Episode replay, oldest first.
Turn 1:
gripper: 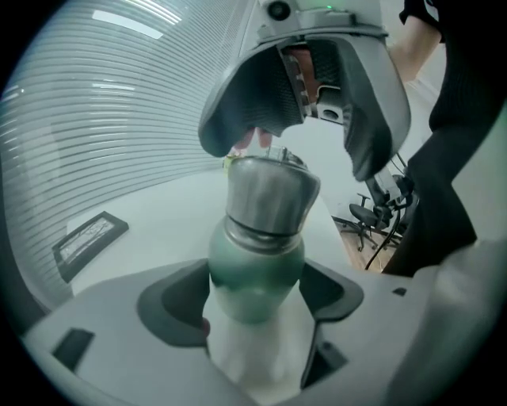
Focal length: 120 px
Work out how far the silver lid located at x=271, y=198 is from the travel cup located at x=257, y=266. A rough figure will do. 3 centimetres
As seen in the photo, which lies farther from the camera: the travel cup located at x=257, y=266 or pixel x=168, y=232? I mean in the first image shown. pixel x=168, y=232
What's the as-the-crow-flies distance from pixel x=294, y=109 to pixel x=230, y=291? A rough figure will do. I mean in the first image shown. 17 centimetres
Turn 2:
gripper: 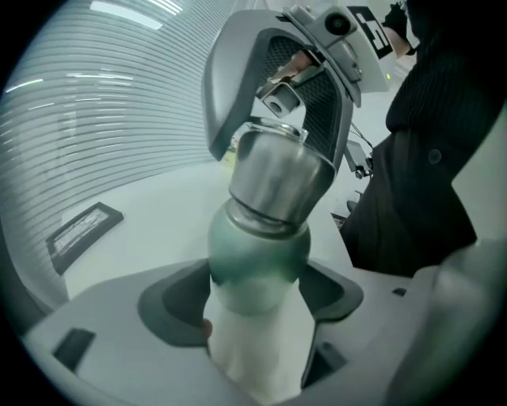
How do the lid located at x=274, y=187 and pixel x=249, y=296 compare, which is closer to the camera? the lid located at x=274, y=187
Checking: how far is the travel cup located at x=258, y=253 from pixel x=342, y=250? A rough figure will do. 24 centimetres
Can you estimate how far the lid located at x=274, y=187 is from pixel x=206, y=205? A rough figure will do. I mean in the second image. 25 centimetres
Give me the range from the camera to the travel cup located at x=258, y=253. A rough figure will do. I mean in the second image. 5 centimetres
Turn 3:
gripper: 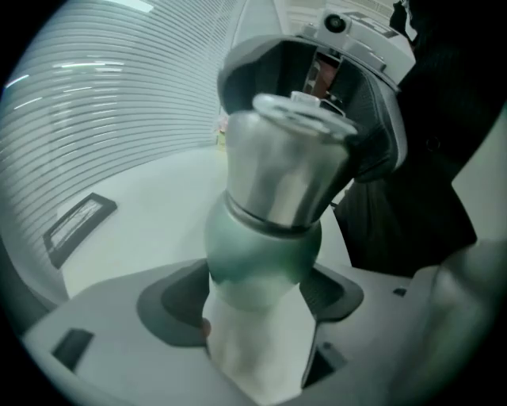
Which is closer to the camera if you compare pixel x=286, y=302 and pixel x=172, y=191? pixel x=286, y=302
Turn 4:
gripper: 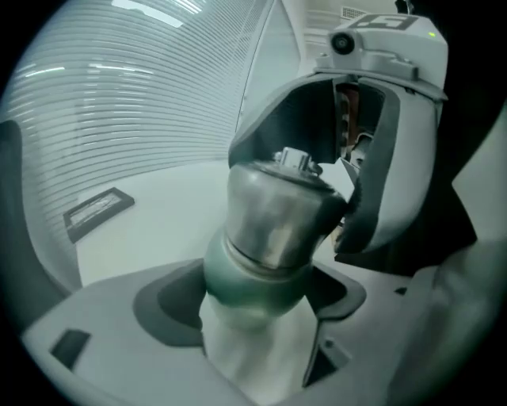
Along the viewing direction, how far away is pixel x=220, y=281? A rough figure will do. 8 centimetres
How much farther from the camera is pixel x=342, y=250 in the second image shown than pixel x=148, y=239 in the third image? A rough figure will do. 7 centimetres
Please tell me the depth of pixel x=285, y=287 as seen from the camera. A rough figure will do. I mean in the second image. 7 centimetres
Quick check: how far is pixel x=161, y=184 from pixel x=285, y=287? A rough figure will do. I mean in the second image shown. 42 centimetres
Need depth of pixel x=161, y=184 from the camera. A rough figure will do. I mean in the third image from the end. 32 centimetres
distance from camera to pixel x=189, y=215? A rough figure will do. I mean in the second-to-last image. 19 centimetres
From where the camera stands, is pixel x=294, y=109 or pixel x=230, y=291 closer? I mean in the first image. pixel x=230, y=291
